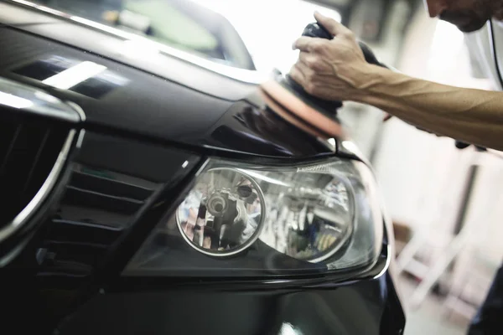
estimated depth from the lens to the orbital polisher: 113.6 cm
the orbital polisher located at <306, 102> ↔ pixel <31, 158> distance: 54.7 cm
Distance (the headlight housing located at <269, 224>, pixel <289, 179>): 8.2 cm
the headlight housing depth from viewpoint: 93.1 cm
